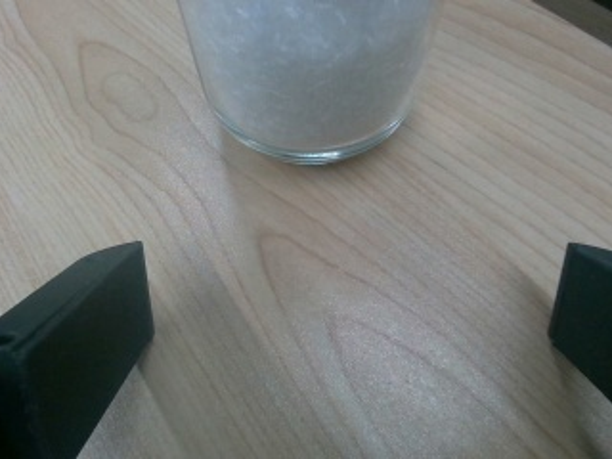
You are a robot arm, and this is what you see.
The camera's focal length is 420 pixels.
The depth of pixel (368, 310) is 0.089 metres.
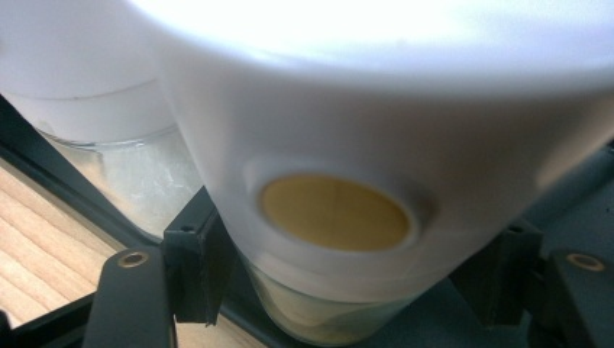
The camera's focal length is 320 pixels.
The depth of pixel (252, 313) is 0.096 metres.
